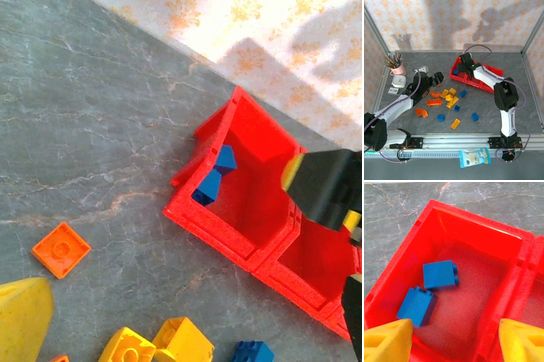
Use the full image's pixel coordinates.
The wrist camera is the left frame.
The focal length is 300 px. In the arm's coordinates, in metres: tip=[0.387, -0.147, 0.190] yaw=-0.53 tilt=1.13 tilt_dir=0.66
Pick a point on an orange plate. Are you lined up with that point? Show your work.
Orange plate: pixel (61, 249)
Where the gripper would land if lowered vertically: (47, 329)
Gap right in the image ≈ -0.006 m (measured in the arm's xy plane; from this camera angle, the point appears right of the landing spot)
Gap up in the image ≈ 0.057 m
Image right, in the arm's axes = (cos(yaw), sin(yaw)) = (cos(-0.53), sin(-0.53)) = (0.863, -0.506)
Image up, in the arm's axes = (-sin(yaw), cos(yaw)) = (0.506, 0.863)
Move = gap right × image right + gap up × image up = -0.006 × (0.863, -0.506) + 0.057 × (0.506, 0.863) = (0.024, 0.052) m
New position = tip + move = (0.387, -0.147) + (0.024, 0.052) = (0.411, -0.095) m
Distance to move = √(0.024² + 0.052²) = 0.057 m
Lined up (within 0.02 m)? 0.057 ≥ 0.02, so no
